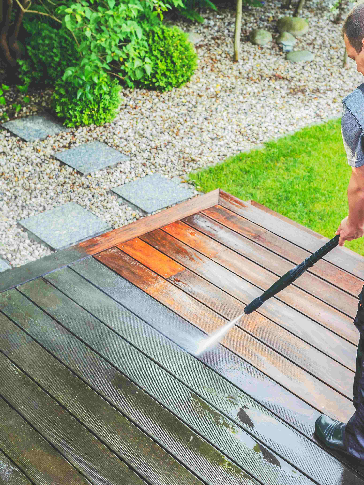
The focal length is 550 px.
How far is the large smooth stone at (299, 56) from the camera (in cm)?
604.7
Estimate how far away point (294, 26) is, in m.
6.531
